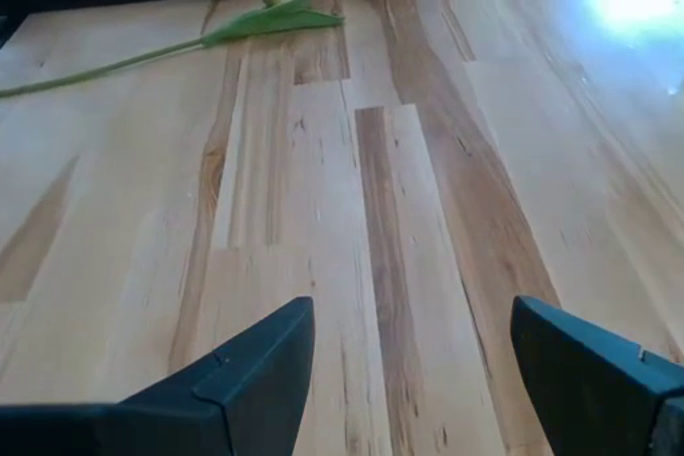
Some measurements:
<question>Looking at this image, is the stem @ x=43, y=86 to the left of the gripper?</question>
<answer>Yes.</answer>
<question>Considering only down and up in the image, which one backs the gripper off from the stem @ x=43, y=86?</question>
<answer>Down.</answer>
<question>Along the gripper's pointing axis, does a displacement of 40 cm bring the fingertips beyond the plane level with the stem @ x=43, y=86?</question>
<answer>Yes.</answer>
